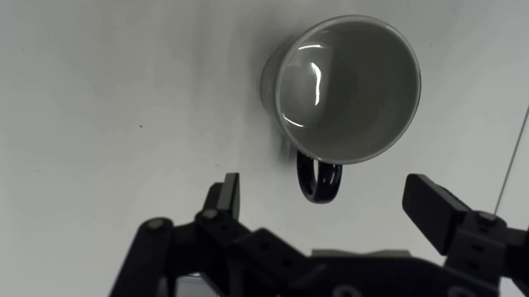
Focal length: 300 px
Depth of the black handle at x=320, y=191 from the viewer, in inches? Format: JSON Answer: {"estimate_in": 8.8}
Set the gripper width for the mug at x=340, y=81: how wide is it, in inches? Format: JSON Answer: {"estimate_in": 3.3}
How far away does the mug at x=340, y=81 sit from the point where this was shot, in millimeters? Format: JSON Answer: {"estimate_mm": 261}
